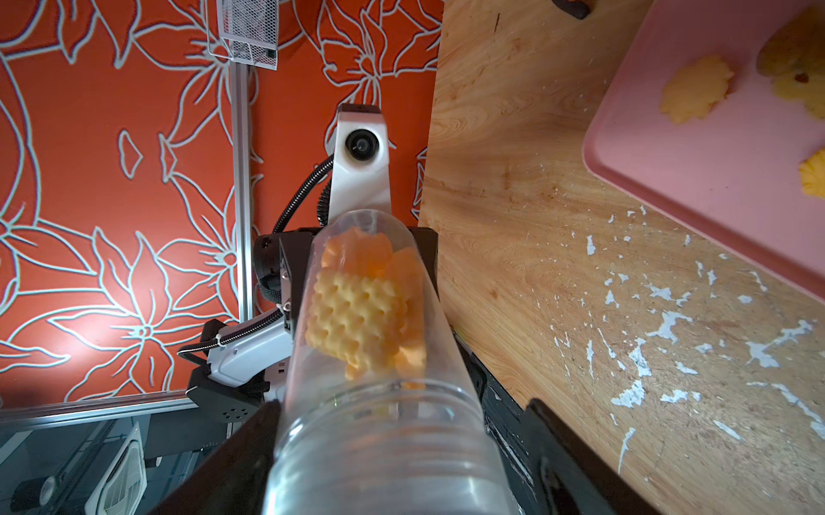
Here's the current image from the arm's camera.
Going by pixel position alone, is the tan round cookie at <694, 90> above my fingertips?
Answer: Yes.
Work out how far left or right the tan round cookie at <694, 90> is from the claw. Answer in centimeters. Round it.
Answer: From here, 22 cm right.
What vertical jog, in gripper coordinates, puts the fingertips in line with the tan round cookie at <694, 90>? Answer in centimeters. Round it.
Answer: It's 9 cm up.
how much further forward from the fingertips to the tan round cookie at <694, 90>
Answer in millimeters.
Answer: Roughly 184 mm.
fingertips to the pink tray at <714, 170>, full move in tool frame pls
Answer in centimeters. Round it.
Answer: Go 23 cm right, 4 cm up and 16 cm forward.
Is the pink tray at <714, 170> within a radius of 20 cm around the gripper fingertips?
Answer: no
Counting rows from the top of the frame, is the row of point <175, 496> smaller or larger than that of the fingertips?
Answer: The row number is larger for point <175, 496>.
